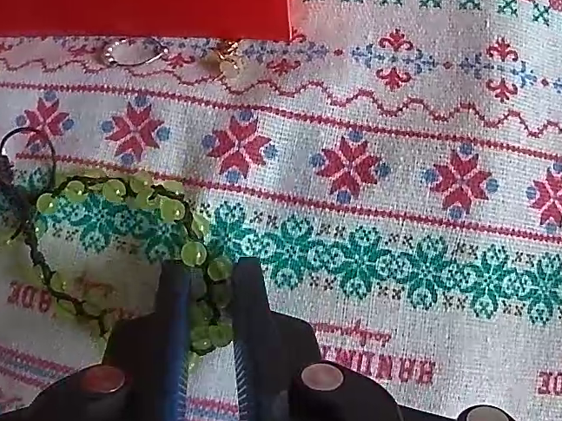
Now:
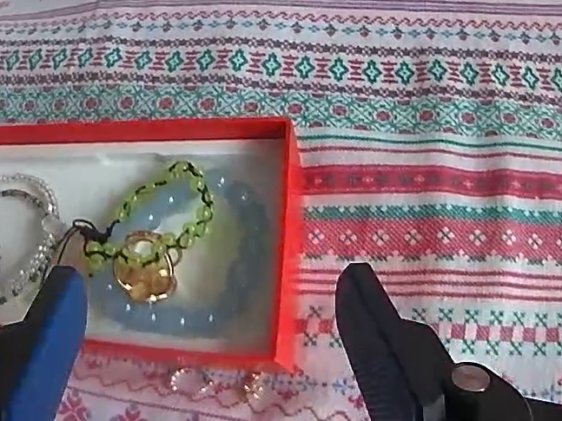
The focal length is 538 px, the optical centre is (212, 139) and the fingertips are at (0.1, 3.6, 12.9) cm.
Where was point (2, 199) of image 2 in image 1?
out of view
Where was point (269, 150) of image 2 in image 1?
out of view
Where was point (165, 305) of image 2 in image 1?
out of view
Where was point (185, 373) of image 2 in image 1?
[129, 43]
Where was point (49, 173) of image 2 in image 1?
out of view
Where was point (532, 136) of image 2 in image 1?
out of view
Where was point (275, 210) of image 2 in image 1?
out of view
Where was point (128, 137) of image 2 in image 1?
out of view
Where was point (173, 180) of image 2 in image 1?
out of view
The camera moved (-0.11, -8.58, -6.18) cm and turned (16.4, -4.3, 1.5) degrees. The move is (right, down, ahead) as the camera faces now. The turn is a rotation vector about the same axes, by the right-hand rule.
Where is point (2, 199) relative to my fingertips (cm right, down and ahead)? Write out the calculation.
Same point in image 1: out of view, so can't triangulate
Depth ≈ 24.7 cm
Right of the camera ≈ -10.3 cm
Down from the camera ≈ 2.9 cm
From the fingertips = (right, down, depth) - fingertips = (-10.3, 2.9, 24.7) - (0.1, 3.6, 12.9) = (-10.4, -0.7, 11.8) cm
Would closing now pinch that exact spot? no
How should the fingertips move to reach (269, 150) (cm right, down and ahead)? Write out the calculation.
Same point in image 1: out of view, so can't triangulate
Depth ≈ 21.7 cm
Right of the camera = (x - centre x) * depth / focal length = (269 - 212) * 21.7 / 538 = 2.3 cm
Down from the camera = (y - centre y) * depth / focal length = (150 - 139) * 21.7 / 538 = 0.4 cm
From the fingertips = (right, down, depth) - fingertips = (2.3, 0.4, 21.7) - (0.1, 3.6, 12.9) = (2.2, -3.2, 8.8) cm
Would closing now pinch that exact spot? no
